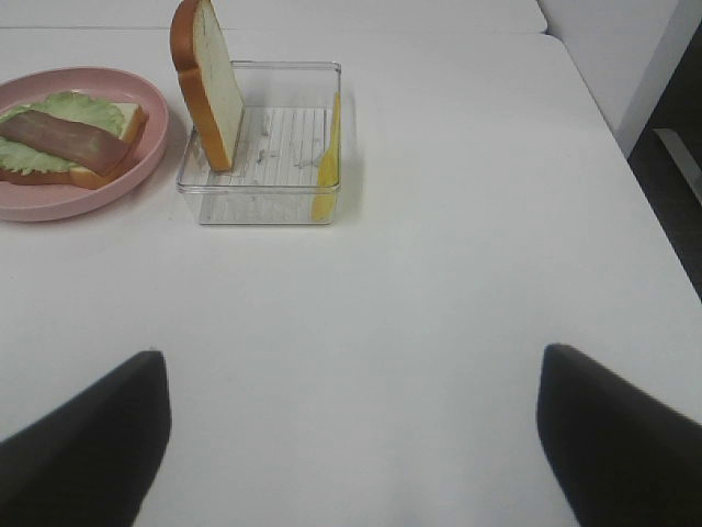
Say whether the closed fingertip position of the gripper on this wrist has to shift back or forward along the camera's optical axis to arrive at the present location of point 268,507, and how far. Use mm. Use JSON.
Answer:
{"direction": "forward", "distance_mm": 199}

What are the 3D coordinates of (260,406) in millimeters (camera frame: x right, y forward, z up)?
(-59, 360, -106)

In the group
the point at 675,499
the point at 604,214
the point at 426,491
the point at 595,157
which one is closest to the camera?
the point at 675,499

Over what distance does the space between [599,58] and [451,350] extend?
401mm

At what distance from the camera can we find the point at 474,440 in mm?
346

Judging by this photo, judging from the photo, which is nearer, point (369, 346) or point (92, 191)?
point (369, 346)

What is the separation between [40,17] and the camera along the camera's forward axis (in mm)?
692

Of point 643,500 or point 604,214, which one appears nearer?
point 643,500

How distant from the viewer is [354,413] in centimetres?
35.8

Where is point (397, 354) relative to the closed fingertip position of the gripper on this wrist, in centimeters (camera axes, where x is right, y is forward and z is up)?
(3.3, 26.7, -4.6)

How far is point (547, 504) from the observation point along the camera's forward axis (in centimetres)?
32.2

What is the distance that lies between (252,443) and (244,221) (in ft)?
0.623

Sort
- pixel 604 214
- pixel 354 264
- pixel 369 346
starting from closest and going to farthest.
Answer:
pixel 369 346 < pixel 354 264 < pixel 604 214

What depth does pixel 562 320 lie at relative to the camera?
0.409 metres

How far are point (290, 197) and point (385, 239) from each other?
0.285ft

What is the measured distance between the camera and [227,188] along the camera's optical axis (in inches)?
17.24

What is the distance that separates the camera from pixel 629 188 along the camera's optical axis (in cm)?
50.6

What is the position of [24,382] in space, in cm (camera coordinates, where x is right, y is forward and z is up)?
(-21.7, 36.9, -9.2)

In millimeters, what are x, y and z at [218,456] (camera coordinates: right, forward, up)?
(-81, 339, -130)

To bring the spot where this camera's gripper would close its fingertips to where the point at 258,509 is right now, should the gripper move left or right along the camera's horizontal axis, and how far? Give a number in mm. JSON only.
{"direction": "left", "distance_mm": 54}

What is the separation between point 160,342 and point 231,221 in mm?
121

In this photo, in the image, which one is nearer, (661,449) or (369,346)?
(661,449)

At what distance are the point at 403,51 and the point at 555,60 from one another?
178mm

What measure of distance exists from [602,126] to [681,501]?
55.9cm

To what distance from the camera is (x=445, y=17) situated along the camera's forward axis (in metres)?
0.712

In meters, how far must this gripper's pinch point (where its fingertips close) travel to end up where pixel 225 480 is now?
0.248

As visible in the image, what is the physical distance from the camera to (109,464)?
0.092 m
